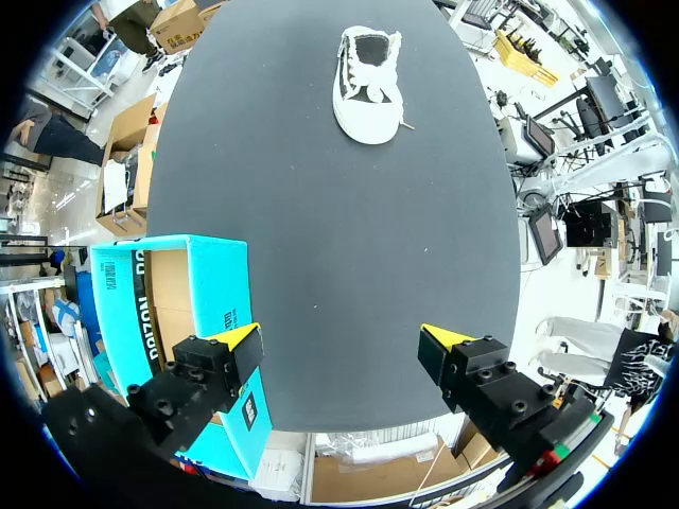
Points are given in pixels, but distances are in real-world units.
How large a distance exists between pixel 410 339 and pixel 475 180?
28.6 centimetres

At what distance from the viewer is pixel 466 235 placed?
0.321 meters

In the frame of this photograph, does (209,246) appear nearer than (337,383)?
Yes

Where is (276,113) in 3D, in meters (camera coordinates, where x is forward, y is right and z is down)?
(0.308, -0.107, -0.220)

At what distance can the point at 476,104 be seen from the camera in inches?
12.63

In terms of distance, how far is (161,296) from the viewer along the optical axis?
30.0 cm

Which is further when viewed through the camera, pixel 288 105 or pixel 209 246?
pixel 288 105

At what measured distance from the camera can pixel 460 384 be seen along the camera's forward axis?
6.3 centimetres

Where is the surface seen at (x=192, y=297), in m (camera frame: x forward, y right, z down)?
(0.165, -0.133, 0.044)

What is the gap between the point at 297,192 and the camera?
1.020 feet

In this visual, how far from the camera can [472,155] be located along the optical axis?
1.051ft

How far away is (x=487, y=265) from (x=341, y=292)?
0.822 feet

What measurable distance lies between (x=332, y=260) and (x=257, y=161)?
0.190 metres

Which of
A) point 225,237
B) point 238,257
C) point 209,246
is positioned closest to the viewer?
point 209,246

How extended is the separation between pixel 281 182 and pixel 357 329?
0.242 metres

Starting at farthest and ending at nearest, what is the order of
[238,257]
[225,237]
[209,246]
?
[225,237] → [238,257] → [209,246]

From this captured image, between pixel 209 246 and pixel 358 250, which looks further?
pixel 358 250

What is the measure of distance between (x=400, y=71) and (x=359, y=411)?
0.627 m

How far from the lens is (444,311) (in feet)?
1.050

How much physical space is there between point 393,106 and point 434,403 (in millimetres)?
505

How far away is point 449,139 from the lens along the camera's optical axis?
31.9cm

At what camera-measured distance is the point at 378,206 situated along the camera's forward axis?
1.034 ft

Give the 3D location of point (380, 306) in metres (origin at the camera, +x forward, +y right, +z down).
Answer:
(0.317, 0.056, 0.085)
